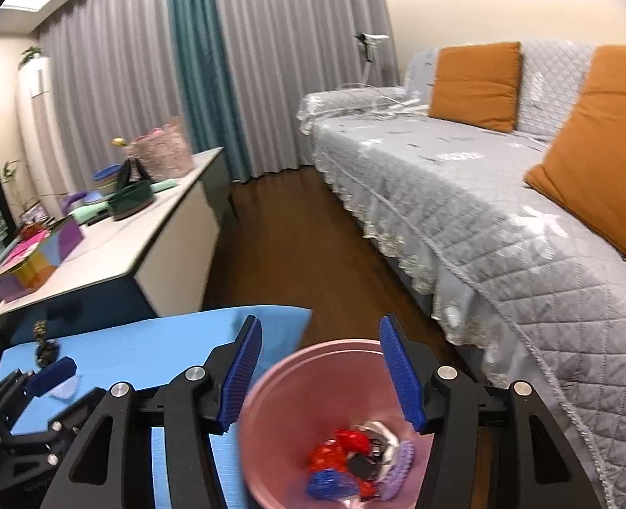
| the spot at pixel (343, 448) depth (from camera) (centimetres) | 39 |
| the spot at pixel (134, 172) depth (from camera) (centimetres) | 66 |
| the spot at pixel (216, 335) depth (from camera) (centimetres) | 34 |
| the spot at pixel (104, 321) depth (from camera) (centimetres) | 35 |
